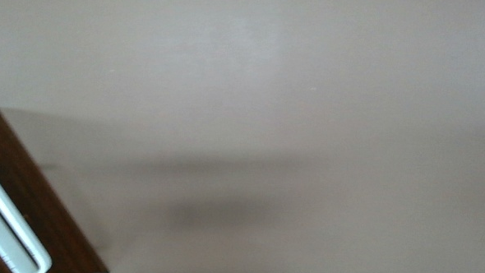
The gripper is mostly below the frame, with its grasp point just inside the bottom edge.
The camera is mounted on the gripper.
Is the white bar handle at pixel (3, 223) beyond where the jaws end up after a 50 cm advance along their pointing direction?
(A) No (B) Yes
(A)
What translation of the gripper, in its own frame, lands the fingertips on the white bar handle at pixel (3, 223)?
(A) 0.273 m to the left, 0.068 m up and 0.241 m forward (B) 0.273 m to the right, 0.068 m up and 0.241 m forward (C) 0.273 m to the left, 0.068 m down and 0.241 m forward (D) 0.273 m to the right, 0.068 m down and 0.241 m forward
(C)
